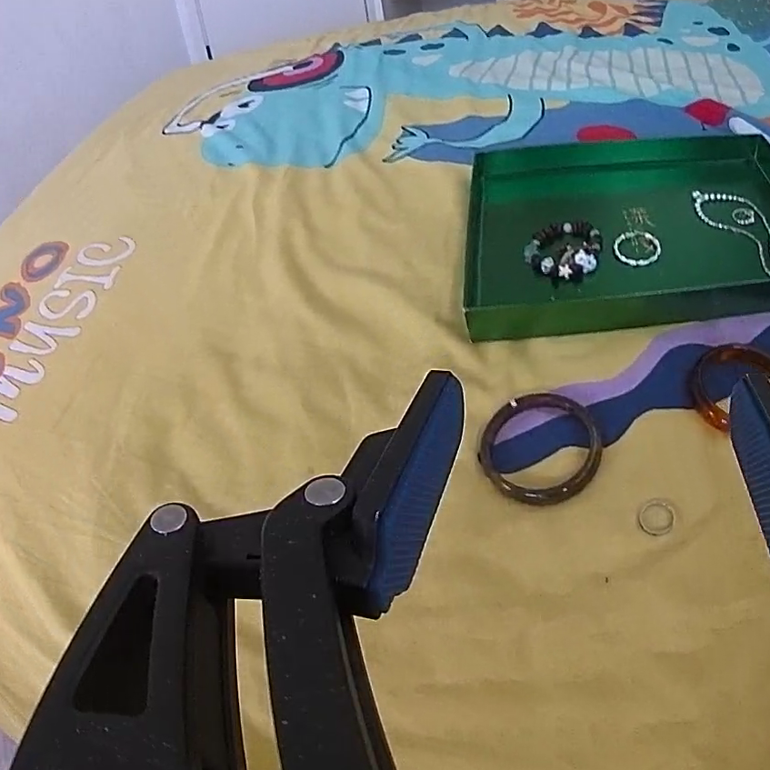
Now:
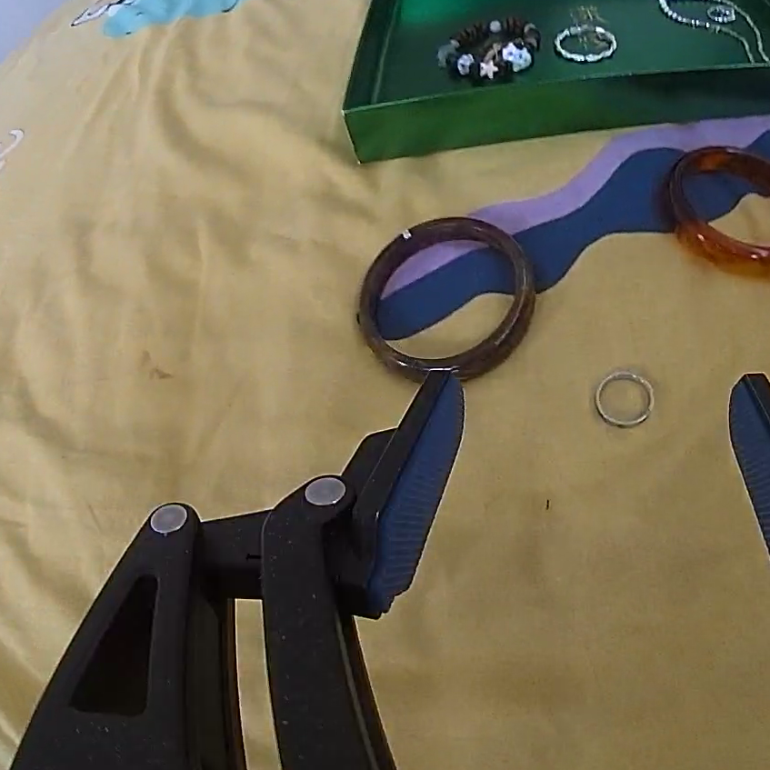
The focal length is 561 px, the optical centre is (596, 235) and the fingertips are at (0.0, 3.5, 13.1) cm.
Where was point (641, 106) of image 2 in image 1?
[677, 309]
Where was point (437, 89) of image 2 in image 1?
[529, 292]
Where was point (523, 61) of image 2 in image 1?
[590, 265]
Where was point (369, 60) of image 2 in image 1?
[471, 256]
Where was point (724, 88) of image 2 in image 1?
[739, 291]
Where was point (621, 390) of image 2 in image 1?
[655, 512]
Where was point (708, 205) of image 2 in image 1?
[720, 388]
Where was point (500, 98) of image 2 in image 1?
[575, 304]
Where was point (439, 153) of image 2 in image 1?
[530, 338]
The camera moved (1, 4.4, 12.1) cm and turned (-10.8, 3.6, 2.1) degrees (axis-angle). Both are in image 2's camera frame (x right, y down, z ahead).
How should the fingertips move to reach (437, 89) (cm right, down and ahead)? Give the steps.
Match in image 1: (529, 292)
Lens distortion: too large to triangulate
Depth by eye: about 31.7 cm
Right of the camera: about -9.5 cm
Down from the camera: about -8.7 cm
From the fingertips = (right, down, depth) - fingertips = (-9.5, -8.7, 31.7) - (0.0, 3.5, 13.1) = (-9.5, -12.2, 18.6) cm
If I closed now, would that point be between the fingertips? no
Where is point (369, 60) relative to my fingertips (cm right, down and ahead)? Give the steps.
Match in image 1: (471, 256)
Lens distortion: too large to triangulate
Depth by eye: about 31.1 cm
Right of the camera: about -13.9 cm
Down from the camera: about -10.7 cm
From the fingertips = (right, down, depth) - fingertips = (-13.9, -10.7, 31.1) - (0.0, 3.5, 13.1) = (-13.9, -14.2, 18.0) cm
If I closed now, would that point be between the fingertips? no
